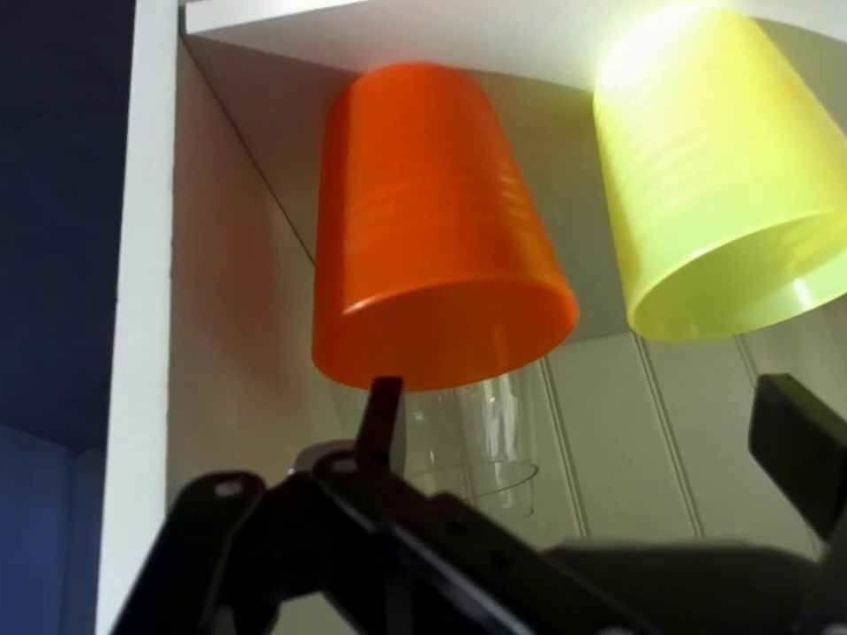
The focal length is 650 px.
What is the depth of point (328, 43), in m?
0.188
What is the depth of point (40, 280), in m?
2.130
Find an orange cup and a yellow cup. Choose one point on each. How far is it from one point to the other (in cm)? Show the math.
Orange cup: pixel (434, 195), depth ~ 16.7 cm
Yellow cup: pixel (735, 167), depth ~ 16.8 cm
Gap in the image plane ~ 7.8 cm
Depth gap = 16.8 - 16.7 = 0.1 cm
Straight-line distance = sqrt(gap in the image plane**2 + depth gap**2) = sqrt(7.8**2 + 0.1**2) = 7.8 cm
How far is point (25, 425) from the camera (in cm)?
321.2
